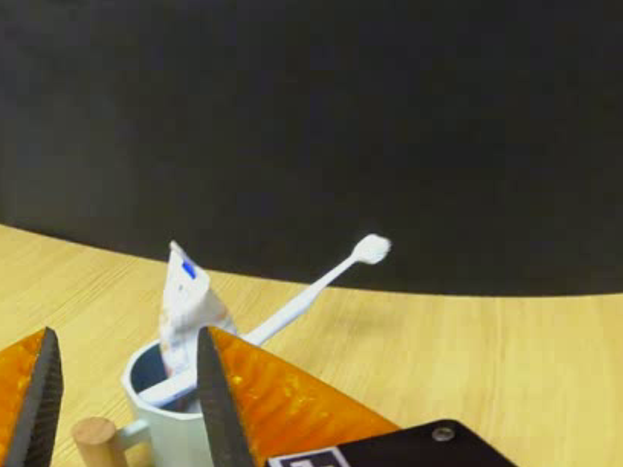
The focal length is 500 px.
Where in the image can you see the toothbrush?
[306, 295]

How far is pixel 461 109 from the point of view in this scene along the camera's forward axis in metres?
0.330

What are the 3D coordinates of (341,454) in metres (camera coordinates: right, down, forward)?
(0.011, 0.050, 0.090)

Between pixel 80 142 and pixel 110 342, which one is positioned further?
pixel 80 142

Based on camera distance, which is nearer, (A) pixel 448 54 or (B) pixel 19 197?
(A) pixel 448 54

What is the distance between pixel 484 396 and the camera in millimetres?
322

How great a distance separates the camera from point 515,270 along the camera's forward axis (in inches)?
15.90

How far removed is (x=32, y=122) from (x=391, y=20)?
16.03 inches

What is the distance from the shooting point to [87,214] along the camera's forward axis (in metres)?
0.518

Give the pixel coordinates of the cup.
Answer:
[173,435]

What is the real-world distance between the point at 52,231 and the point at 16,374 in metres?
0.525

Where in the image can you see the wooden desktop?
(542, 382)

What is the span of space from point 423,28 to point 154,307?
0.367 meters

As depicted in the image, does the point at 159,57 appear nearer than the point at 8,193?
Yes

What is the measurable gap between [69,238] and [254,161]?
0.306m

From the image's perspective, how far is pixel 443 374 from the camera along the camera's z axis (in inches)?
13.72

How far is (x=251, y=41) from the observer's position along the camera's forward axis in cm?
34.1

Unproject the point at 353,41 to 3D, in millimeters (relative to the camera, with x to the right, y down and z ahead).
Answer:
(36, -146, 320)

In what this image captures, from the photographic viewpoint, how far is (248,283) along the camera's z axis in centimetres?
48.4

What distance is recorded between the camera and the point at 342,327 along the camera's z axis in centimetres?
40.8
